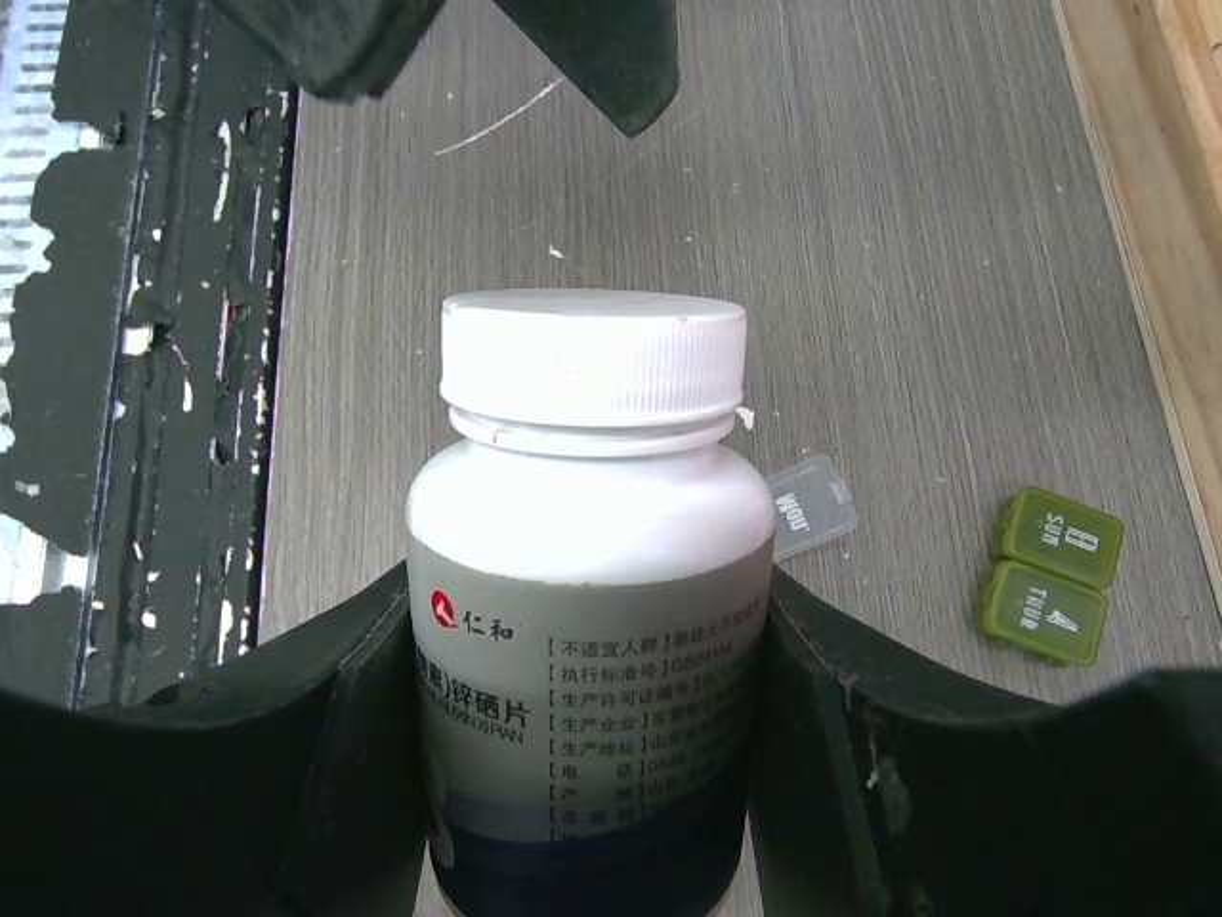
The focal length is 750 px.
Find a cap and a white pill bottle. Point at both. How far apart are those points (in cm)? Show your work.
Cap: at (554, 358), depth ≈ 8.7 cm
White pill bottle: at (592, 533), depth ≈ 8.8 cm
Difference across the image ≈ 2.1 cm
Depth difference = 8.8 - 8.7 = 0.1 cm
Straight-line distance = √(difference across the image² + depth difference²) = √(2.1² + 0.1²) = 2.1 cm
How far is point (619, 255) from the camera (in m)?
0.322
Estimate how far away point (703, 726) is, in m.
0.098
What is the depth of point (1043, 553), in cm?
27.0
